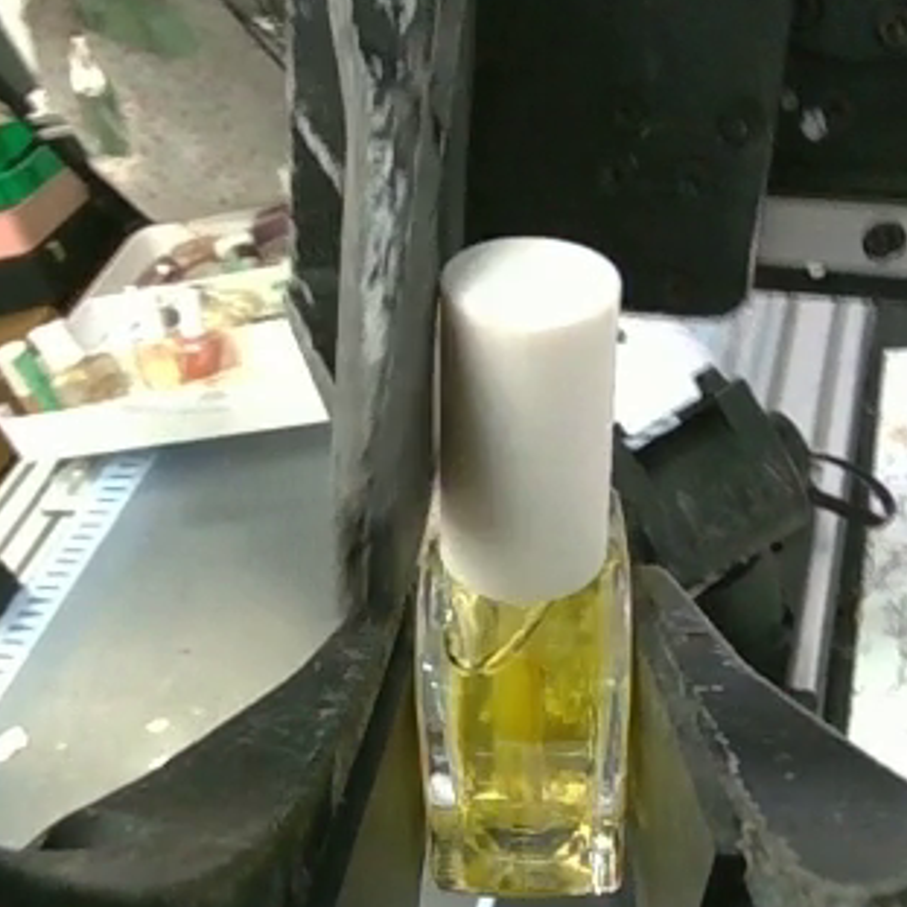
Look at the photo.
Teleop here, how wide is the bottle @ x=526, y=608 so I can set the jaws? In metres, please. Roughly 0.019 metres
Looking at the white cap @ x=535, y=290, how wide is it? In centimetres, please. Roughly 1.5 centimetres
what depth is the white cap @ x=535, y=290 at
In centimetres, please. Roughly 10.5 centimetres
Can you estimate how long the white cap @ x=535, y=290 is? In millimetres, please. Roughly 33 millimetres
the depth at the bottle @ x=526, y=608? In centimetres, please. Roughly 11.6 centimetres
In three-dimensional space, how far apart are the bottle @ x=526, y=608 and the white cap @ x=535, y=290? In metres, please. Roughly 0.030 metres
